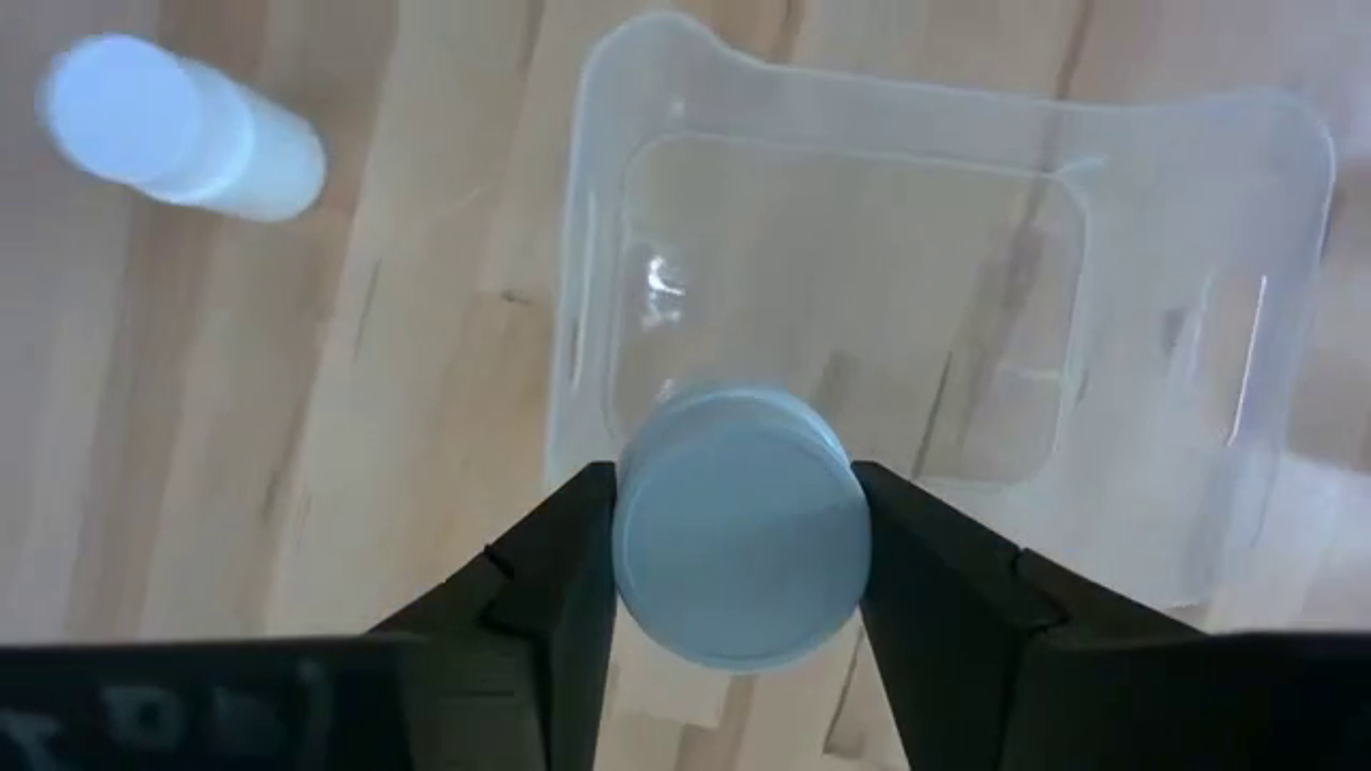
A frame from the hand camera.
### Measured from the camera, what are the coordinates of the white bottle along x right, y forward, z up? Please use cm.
(-12.9, 17.4, 6.5)

